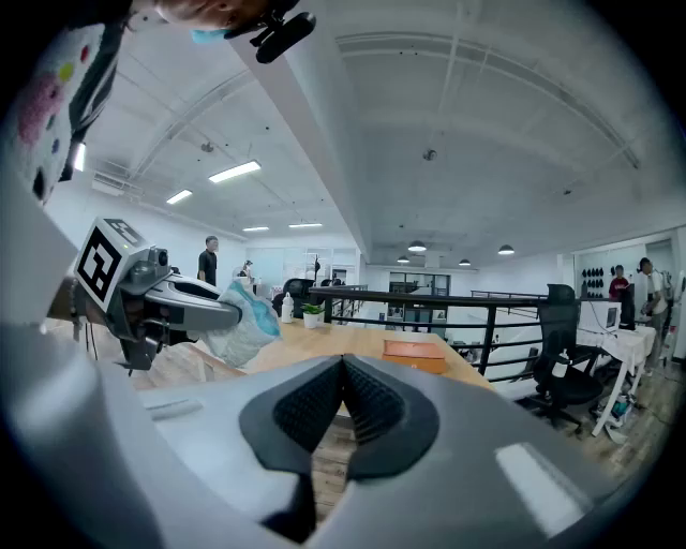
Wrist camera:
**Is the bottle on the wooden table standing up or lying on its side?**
Standing upright

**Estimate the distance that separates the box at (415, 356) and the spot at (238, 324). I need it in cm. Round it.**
62

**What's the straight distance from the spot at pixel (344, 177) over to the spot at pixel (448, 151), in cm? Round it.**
242

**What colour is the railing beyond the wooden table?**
The railing is black.

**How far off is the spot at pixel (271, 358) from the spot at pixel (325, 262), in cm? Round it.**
558

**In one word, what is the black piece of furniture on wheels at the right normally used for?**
Sitting

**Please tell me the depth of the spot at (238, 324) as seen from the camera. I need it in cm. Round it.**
16

